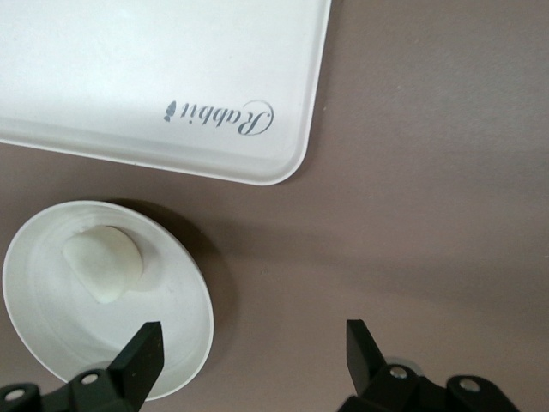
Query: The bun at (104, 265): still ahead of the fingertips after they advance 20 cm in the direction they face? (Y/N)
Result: N
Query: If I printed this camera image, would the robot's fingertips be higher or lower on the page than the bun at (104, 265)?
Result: lower
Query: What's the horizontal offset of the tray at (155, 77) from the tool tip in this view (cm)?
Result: left: 8.2 cm
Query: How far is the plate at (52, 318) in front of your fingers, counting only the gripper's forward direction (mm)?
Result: 156 mm
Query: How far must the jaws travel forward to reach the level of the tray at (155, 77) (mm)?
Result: 111 mm
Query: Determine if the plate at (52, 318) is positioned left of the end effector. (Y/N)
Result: Y
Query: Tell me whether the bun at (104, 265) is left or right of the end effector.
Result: left
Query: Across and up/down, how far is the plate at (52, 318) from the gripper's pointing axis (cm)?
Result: left: 20.9 cm, then down: 6.9 cm
